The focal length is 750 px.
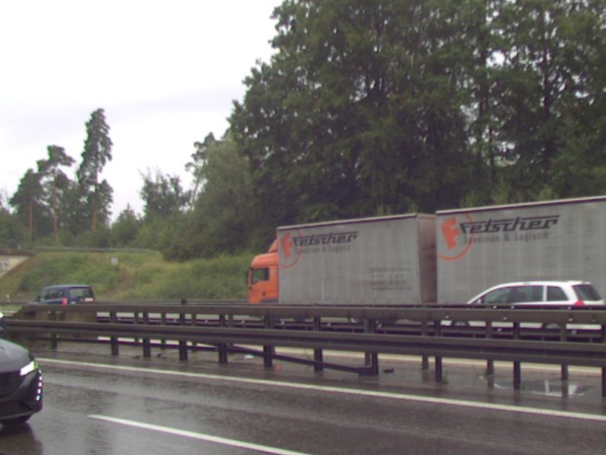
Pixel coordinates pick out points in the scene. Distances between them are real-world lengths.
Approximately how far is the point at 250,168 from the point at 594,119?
112 feet

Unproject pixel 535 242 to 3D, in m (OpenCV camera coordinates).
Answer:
(7.26, 0.46, 23.17)

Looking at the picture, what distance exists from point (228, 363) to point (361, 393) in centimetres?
533

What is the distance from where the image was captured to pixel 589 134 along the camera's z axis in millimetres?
49662

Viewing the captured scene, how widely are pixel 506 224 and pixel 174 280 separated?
1588 inches

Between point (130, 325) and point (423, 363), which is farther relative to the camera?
point (130, 325)

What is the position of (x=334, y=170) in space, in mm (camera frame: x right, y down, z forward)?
(2371, -4080, 56162)

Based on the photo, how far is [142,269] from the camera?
66.8m

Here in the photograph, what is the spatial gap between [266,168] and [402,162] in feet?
41.0

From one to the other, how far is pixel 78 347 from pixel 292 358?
7.35 metres

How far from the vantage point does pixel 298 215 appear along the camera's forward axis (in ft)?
210

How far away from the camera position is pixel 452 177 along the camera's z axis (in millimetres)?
51189

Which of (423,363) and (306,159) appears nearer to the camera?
(423,363)

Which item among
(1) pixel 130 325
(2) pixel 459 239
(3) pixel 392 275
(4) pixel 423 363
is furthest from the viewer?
(3) pixel 392 275

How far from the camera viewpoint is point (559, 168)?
156ft

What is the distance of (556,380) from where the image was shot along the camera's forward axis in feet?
37.6

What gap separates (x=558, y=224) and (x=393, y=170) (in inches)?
1268

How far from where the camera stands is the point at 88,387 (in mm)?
11760

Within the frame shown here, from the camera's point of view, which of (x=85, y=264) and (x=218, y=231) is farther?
(x=85, y=264)

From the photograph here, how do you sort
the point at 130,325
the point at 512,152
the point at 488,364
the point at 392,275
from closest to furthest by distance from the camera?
the point at 488,364 → the point at 130,325 → the point at 392,275 → the point at 512,152

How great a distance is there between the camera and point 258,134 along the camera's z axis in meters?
68.7

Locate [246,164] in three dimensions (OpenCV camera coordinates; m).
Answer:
(-5.40, -5.85, 72.72)

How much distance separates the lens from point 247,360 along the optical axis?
52.7ft
